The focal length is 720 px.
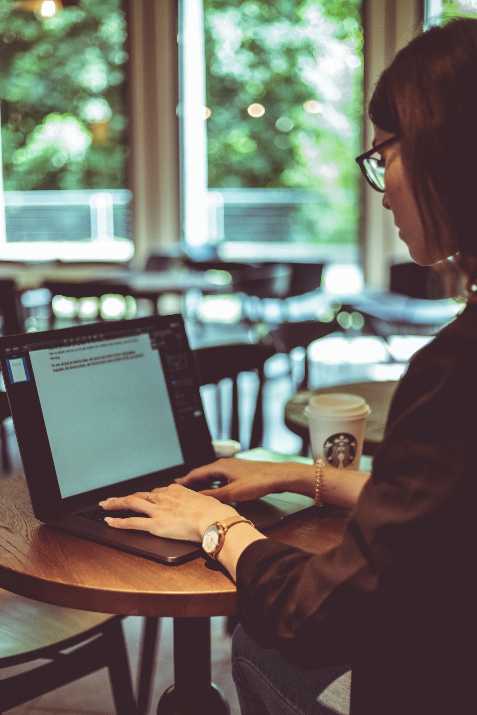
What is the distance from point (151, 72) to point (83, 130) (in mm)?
885

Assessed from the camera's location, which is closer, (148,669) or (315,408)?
(315,408)

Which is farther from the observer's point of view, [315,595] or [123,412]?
[123,412]

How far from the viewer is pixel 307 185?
6727mm

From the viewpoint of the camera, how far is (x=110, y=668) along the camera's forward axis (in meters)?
1.36

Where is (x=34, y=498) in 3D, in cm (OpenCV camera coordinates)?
(-29, 20, 102)

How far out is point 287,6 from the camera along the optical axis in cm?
650

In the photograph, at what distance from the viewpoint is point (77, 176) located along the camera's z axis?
7.28 m

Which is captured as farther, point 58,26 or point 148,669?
point 58,26

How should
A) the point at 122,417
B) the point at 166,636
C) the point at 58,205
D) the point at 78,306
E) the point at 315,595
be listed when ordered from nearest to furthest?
the point at 315,595 < the point at 122,417 < the point at 166,636 < the point at 78,306 < the point at 58,205

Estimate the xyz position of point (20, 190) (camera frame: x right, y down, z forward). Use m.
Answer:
(-2.26, -1.73, 7.47)

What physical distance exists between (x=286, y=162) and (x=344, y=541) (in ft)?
21.0

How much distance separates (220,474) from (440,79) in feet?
2.10

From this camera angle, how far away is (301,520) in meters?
1.04

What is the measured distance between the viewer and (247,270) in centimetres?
579

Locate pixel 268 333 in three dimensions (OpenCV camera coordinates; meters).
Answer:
(0.14, -0.11, 3.28)

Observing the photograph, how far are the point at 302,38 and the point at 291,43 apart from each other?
11 centimetres

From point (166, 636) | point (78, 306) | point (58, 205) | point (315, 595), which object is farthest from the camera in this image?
point (58, 205)

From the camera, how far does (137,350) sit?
1170mm

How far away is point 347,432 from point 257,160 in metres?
6.02

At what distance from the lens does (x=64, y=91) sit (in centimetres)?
715

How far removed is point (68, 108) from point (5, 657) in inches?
269

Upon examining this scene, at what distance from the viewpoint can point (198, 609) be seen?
827 millimetres
